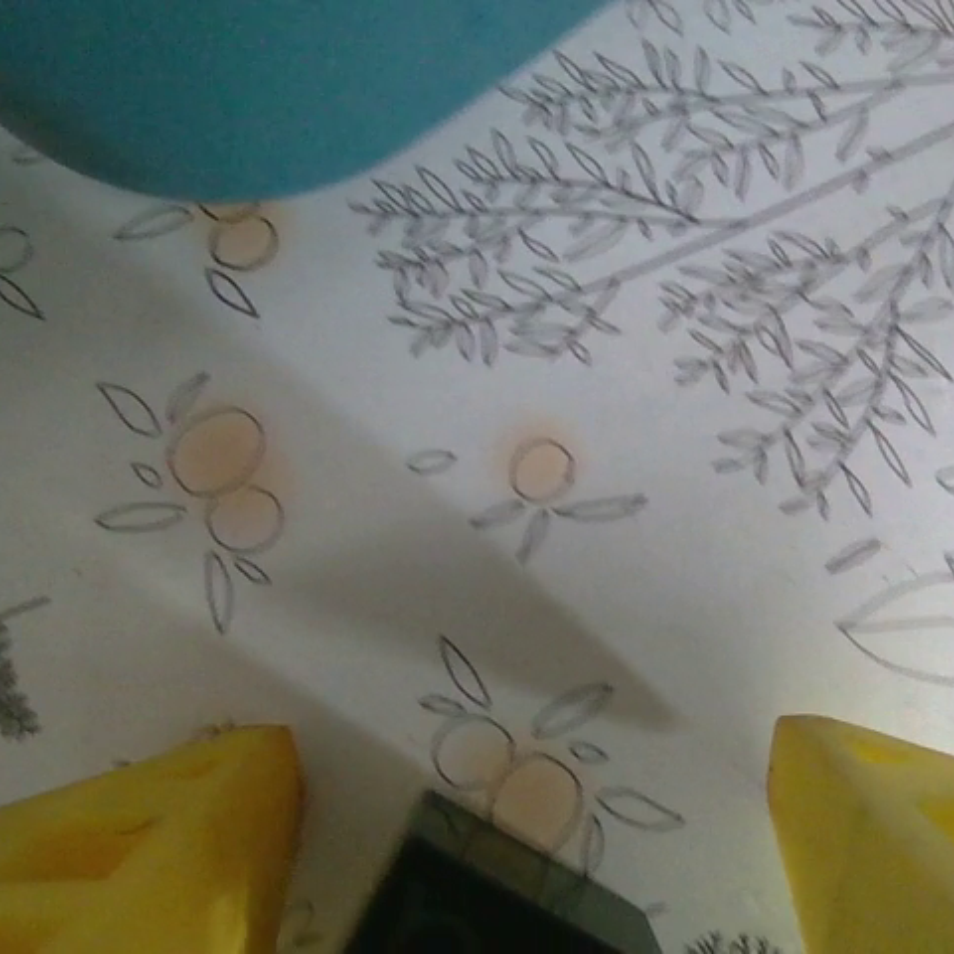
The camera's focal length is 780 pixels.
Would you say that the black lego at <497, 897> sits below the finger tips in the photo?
yes

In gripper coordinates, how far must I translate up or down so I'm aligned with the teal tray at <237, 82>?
2.9 in up

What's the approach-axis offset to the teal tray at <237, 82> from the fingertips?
about 0.5 in

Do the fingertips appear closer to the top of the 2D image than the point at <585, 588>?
no

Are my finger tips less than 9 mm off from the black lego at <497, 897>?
no

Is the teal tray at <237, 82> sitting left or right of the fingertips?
left

